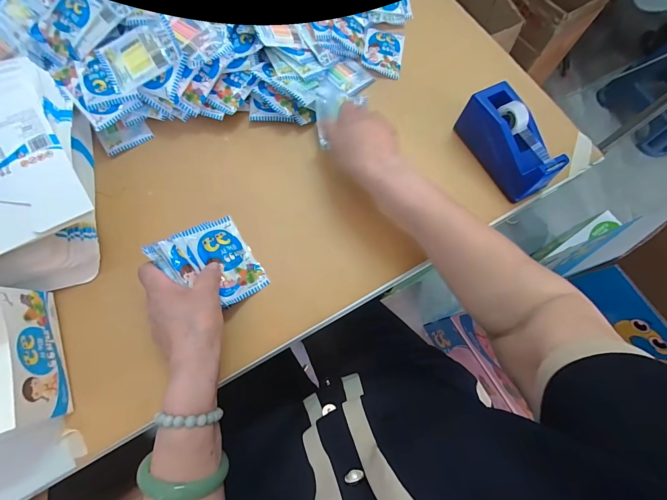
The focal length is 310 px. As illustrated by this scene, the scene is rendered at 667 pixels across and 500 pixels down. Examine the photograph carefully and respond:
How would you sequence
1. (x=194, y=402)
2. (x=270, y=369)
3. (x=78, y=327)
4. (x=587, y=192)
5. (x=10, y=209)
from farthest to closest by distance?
1. (x=587, y=192)
2. (x=270, y=369)
3. (x=78, y=327)
4. (x=10, y=209)
5. (x=194, y=402)

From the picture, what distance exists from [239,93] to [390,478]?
1.617 ft

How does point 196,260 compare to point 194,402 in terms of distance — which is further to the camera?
point 196,260

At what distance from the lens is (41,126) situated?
1.118ft

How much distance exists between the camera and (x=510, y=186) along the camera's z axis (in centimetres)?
44.1

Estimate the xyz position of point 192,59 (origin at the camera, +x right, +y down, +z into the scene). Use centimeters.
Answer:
(-18.6, -25.3, 41.5)

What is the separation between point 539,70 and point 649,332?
4.037ft

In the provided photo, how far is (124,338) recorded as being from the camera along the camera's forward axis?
15.06 inches

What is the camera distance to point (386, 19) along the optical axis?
54.8cm

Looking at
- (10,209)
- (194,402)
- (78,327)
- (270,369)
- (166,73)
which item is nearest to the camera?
(194,402)

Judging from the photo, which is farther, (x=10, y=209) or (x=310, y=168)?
(x=310, y=168)

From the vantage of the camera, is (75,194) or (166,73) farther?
(166,73)

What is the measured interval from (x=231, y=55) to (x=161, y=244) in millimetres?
291

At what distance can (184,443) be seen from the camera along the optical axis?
27.1 cm

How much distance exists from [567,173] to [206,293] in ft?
1.748

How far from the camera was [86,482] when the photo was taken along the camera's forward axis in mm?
434

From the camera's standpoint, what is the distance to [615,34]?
137.6cm

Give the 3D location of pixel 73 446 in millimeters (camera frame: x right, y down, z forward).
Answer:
(-279, 212, 338)

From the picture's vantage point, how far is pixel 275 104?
0.455m

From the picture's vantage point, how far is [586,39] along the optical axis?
1.500 metres

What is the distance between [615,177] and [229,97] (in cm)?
152.7

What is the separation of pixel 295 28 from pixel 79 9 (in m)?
0.280

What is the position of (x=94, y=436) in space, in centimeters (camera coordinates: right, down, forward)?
(-25.9, 20.1, 34.0)
